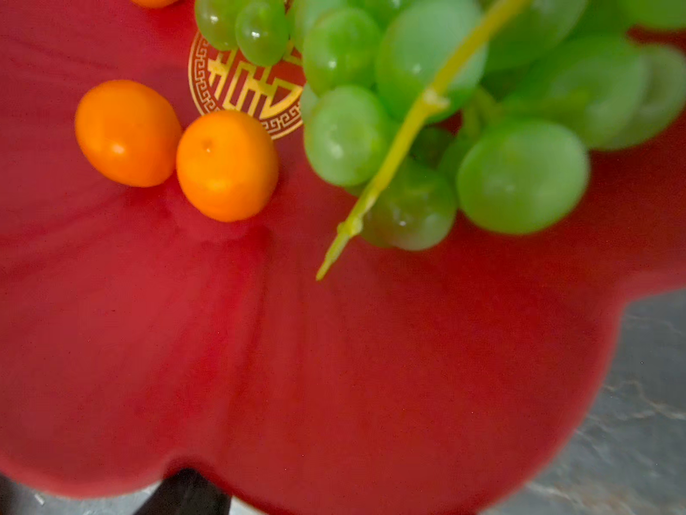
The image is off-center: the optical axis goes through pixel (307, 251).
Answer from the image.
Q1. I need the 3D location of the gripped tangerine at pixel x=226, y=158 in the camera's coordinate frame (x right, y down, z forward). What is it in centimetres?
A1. (-2.2, -2.7, 8.4)

